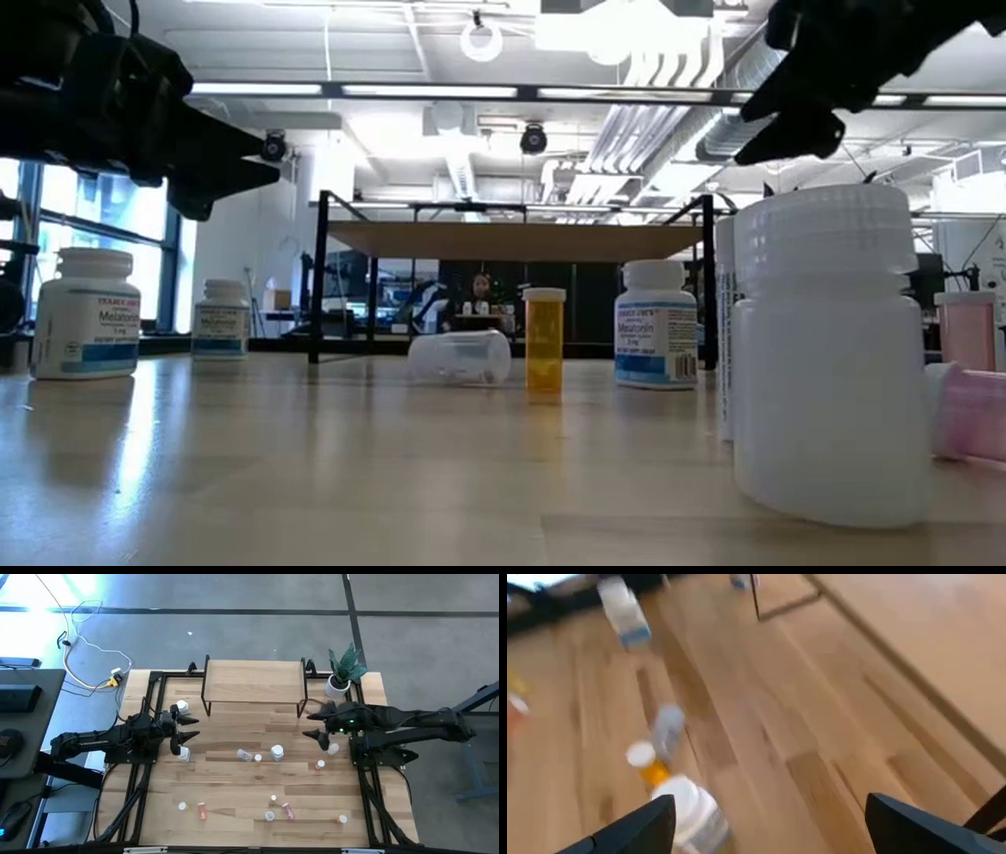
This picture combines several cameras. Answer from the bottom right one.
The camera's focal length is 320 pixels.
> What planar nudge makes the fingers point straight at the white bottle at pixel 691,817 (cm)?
left 5.0 centimeters, then down 7.4 centimeters
